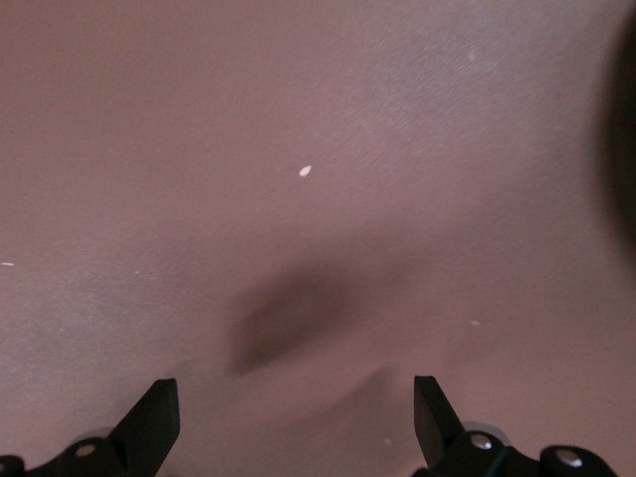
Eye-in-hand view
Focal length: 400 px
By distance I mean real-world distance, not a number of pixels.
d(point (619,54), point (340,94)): 11 cm
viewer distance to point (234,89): 16 cm
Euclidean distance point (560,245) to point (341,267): 9 cm
